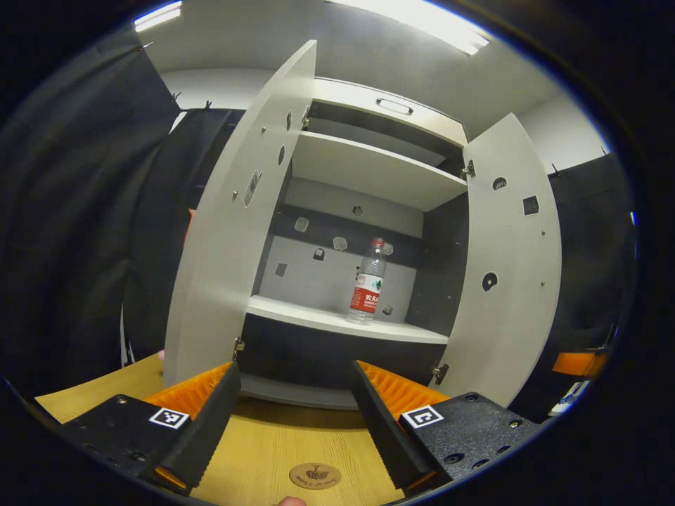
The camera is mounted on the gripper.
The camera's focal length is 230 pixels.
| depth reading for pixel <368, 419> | 9.1 cm |
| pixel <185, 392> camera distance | 7.6 cm |
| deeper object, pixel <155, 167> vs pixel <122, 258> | pixel <155, 167> |
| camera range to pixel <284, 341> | 60.8 cm |
